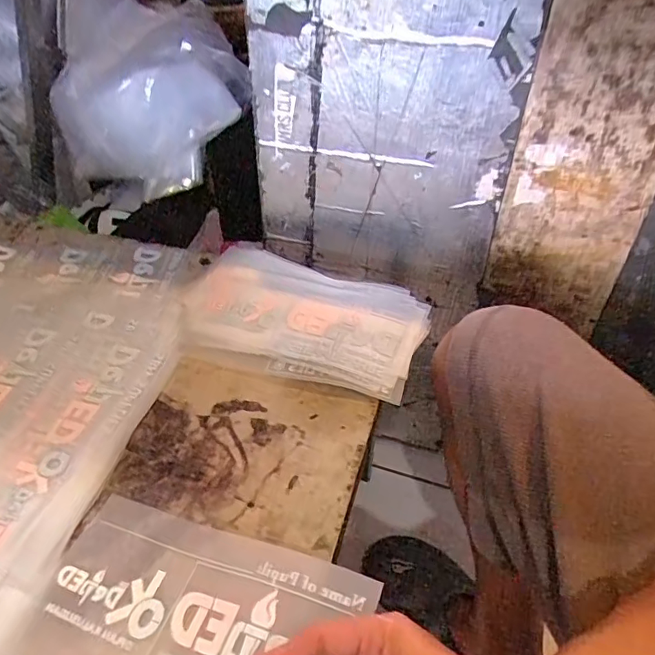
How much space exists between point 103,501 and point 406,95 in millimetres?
493

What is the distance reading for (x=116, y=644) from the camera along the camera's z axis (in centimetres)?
34.0

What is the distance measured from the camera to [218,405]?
1.582ft

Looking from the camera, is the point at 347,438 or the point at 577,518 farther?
the point at 347,438

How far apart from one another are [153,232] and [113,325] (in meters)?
0.593

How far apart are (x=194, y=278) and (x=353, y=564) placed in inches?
19.03

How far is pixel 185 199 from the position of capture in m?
1.071

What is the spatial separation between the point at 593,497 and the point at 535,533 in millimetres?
51

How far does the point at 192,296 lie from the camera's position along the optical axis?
59.2 centimetres

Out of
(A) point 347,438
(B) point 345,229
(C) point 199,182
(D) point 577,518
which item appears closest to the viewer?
(D) point 577,518

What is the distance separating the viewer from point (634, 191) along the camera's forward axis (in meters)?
0.540

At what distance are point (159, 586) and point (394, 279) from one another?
473 millimetres

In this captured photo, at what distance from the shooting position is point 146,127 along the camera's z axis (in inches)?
37.24

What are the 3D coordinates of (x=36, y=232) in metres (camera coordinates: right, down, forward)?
(-0.407, -0.132, 0.697)

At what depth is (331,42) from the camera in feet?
1.688

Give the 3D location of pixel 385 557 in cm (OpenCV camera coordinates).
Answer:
(8.2, 32.5, 70.6)

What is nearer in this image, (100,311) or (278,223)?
(100,311)

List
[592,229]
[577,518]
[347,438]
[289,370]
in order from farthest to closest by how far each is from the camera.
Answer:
1. [592,229]
2. [289,370]
3. [347,438]
4. [577,518]

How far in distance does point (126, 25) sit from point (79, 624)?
1.088m

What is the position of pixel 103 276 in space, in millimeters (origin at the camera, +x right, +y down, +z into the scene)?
(-283, -64, 628)

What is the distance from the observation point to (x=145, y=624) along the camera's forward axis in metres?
0.347

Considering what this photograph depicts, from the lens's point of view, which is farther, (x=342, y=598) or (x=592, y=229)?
(x=592, y=229)

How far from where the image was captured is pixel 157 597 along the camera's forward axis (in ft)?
1.182
